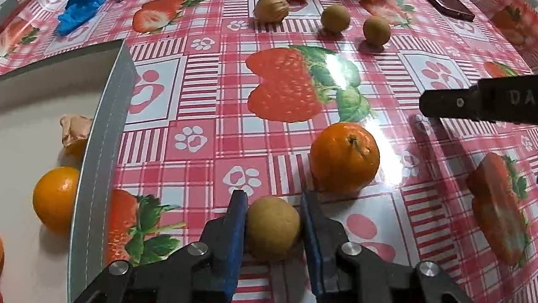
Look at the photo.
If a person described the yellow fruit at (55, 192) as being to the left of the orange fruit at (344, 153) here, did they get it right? yes
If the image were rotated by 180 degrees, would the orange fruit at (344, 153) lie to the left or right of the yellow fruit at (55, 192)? left
